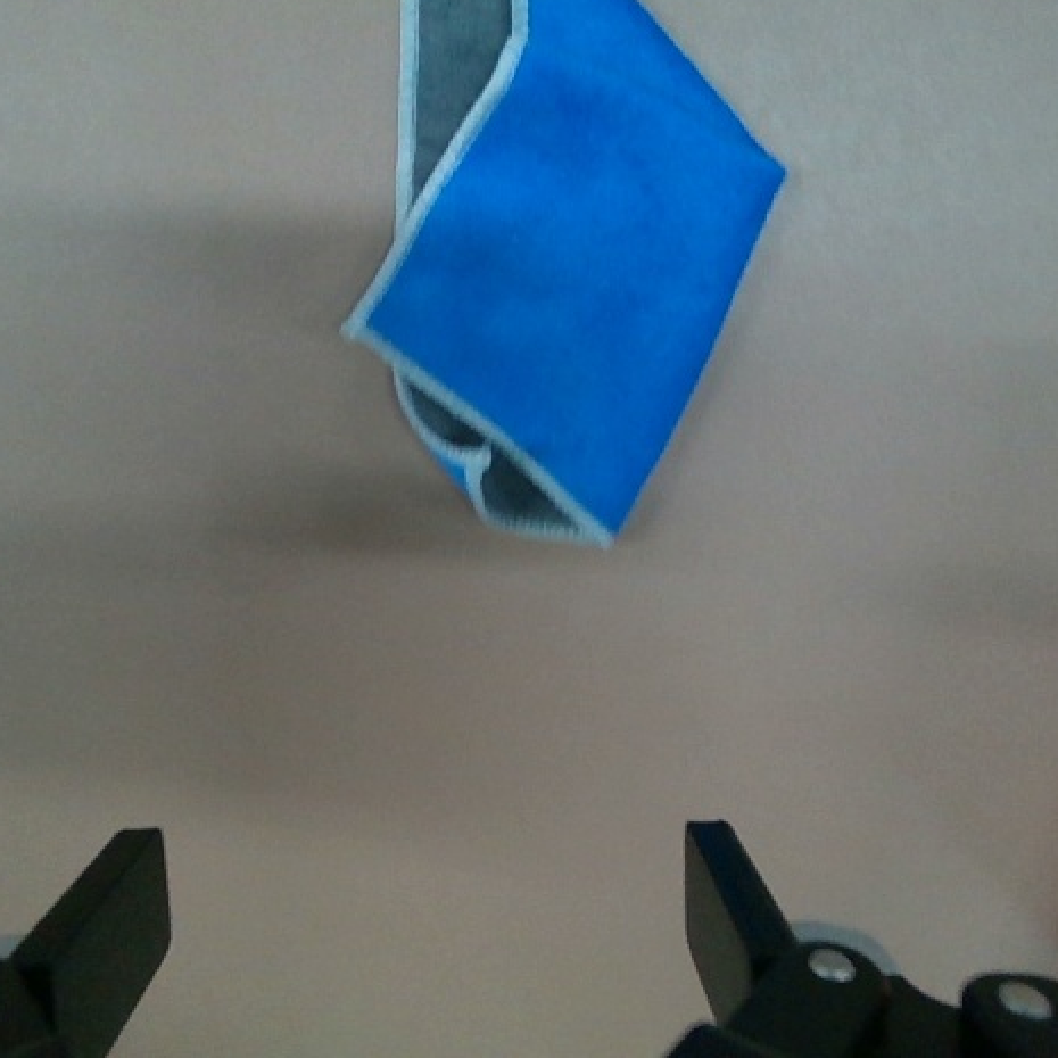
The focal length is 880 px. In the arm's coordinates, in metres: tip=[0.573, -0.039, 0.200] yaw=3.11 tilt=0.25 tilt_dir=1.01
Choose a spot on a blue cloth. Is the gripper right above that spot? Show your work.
Blue cloth: pixel (544, 306)
Where the gripper would land: (517, 502)
Error right in the picture ~ 0.011 m
Error up in the picture ~ 0.077 m
Picture right, in the arm's axes = (cos(yaw), sin(yaw)) = (cos(3.11), sin(3.11)) = (-1.000, 0.032)
Picture up, in the arm's axes = (-sin(yaw), cos(yaw)) = (-0.032, -1.000)
Move = error right * picture right + error up * picture up = 0.011 * (-1.000, 0.032) + 0.077 * (-0.032, -1.000) = (-0.013, -0.077) m
Goal = tip + move = (0.573, -0.039) + (-0.013, -0.077) = (0.560, -0.116) m
Length of the move = sqrt((-0.013)**2 + (-0.077)**2) = 0.078 m
Lined up (within 0.02 m)? 0.078 >= 0.02, so no
